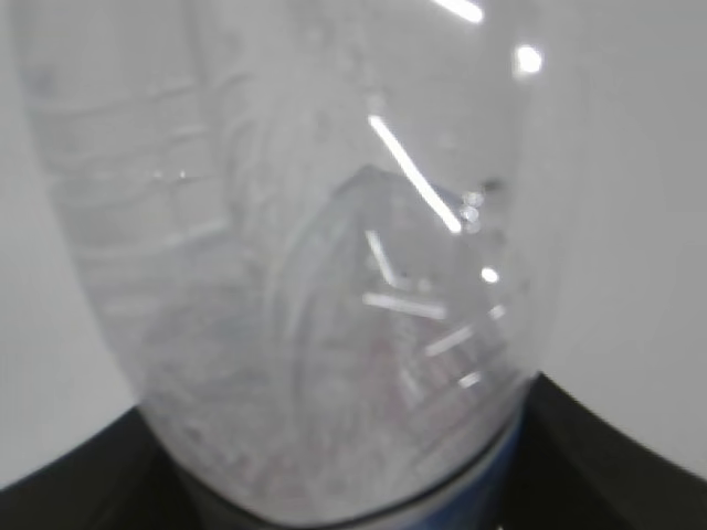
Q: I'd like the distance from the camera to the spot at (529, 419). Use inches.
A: About 3.4 in
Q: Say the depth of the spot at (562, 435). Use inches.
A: About 3.1 in
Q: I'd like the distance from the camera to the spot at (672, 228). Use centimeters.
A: About 37.0 cm
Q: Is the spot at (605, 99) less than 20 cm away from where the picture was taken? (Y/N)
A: N
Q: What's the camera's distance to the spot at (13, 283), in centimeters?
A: About 30.2 cm
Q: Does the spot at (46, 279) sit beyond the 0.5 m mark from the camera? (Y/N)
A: N
